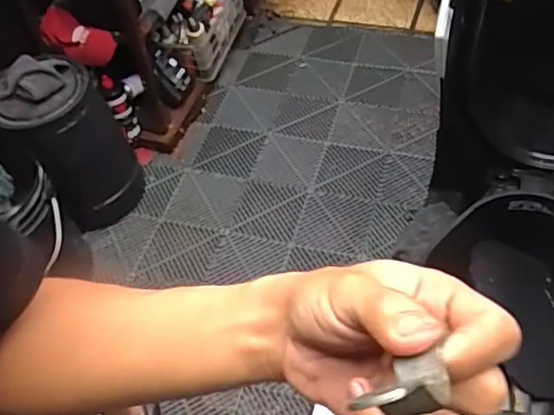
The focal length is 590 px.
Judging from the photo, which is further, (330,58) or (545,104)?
(330,58)

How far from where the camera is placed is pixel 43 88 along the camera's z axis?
4.843ft

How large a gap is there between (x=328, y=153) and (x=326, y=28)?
68.2 cm

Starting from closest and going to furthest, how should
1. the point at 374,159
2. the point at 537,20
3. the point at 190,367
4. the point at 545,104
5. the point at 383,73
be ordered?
the point at 190,367 → the point at 537,20 → the point at 545,104 → the point at 374,159 → the point at 383,73

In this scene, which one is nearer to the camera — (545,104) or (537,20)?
(537,20)

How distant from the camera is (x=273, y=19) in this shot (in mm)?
2423

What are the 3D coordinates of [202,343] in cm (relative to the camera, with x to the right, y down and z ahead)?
(-4.0, 7.5, 33.2)

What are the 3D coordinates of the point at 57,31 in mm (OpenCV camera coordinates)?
(-630, -508, 1720)

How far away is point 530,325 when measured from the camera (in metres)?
0.922

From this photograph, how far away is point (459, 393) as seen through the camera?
22.7 cm

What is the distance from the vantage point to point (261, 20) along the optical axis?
7.967 ft

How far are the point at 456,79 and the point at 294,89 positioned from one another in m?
1.203

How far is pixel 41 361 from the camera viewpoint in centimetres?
35.5

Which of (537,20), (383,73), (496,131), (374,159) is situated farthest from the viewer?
(383,73)

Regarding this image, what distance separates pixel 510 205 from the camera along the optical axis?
2.938ft

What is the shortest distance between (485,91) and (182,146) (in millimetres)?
1275

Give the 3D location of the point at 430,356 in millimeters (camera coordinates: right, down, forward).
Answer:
(54, 52, 206)

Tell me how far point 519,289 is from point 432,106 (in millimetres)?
1126

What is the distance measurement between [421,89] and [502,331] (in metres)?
1.910

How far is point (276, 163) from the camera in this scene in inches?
75.61

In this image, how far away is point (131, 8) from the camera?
5.096 ft

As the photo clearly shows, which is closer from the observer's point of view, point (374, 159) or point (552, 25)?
point (552, 25)

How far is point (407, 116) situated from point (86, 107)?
1.045 m
